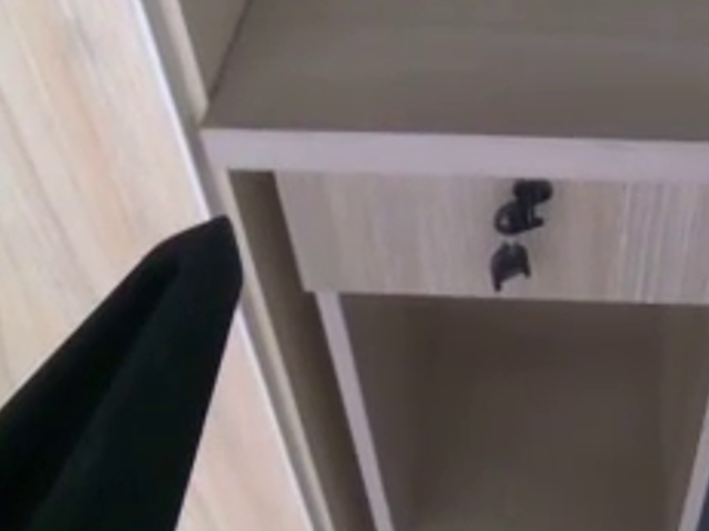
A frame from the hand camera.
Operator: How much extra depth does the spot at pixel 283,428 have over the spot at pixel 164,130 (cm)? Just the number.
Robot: 20.5
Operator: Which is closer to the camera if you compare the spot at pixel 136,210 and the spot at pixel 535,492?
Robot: spot at pixel 136,210
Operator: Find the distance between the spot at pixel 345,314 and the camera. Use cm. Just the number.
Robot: 70.8
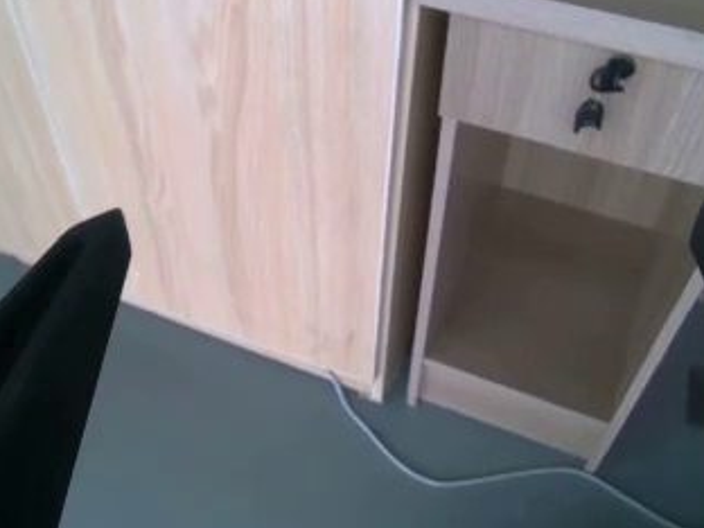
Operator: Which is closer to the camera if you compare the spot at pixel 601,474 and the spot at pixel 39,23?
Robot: spot at pixel 39,23
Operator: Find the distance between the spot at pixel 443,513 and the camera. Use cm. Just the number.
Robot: 103.1
